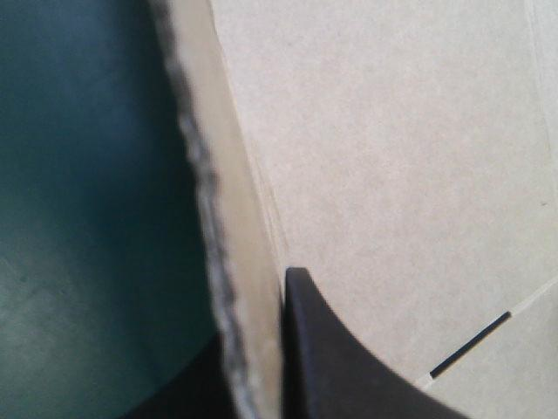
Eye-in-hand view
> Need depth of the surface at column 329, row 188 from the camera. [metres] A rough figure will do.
0.20 m.
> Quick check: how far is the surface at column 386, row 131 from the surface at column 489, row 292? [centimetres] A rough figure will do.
11 cm.
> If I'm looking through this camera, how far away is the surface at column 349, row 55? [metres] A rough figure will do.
0.20 m.
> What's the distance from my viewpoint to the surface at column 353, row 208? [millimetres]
209 mm.
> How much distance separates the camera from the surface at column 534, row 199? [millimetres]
236 mm.
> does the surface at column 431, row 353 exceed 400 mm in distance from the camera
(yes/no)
No.
